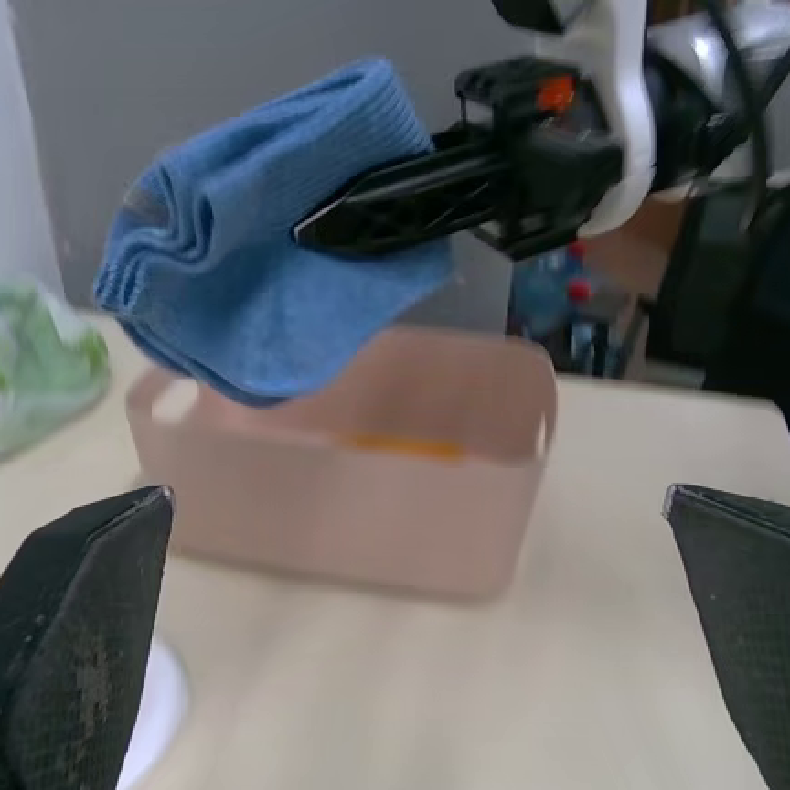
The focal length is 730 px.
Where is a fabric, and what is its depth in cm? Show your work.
Pixel: (207, 282)
Edge pixels: (217, 128), (339, 372)
Span in the image = sqrt((339 - 217)^2 + (372 - 128)^2) = 273 px
Physical span ≈ 7.8 cm
Depth = focal length * physical span / span in the image = 730 * 7.8 / 273 = 20.9 cm
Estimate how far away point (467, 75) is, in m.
0.251
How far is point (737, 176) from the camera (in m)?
0.263
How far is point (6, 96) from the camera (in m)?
0.850
